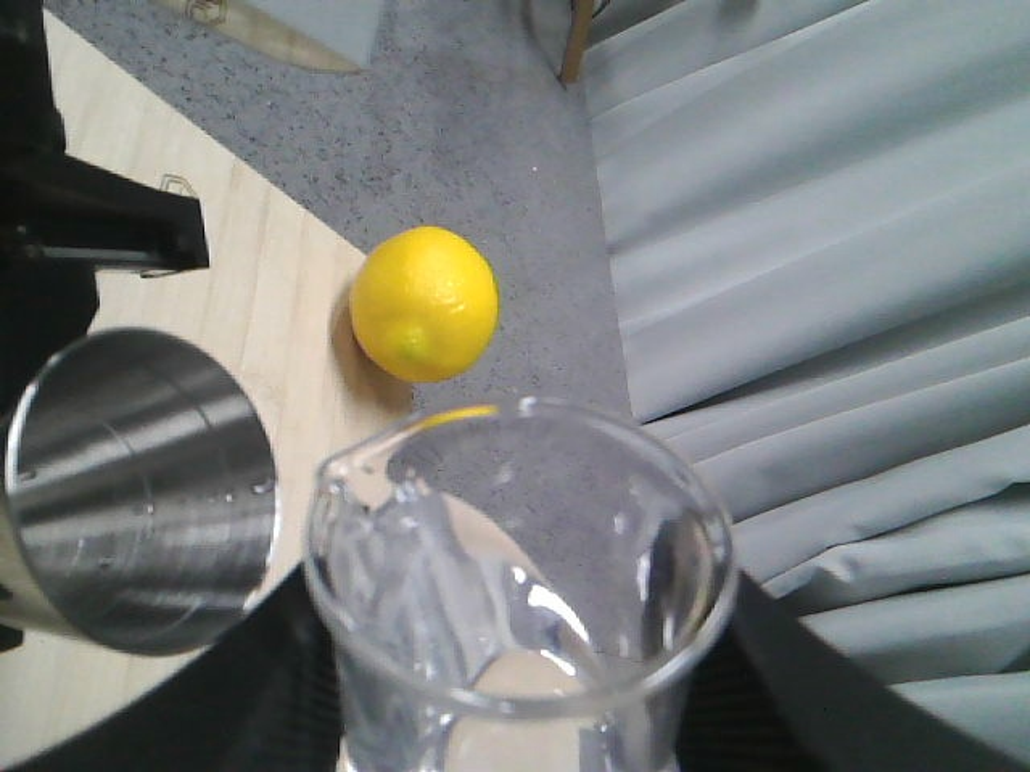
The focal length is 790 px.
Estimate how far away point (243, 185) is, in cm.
33.3
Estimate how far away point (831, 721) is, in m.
0.069
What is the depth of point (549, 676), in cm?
11.9
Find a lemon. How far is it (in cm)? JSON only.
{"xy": [424, 290], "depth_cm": 32.4}
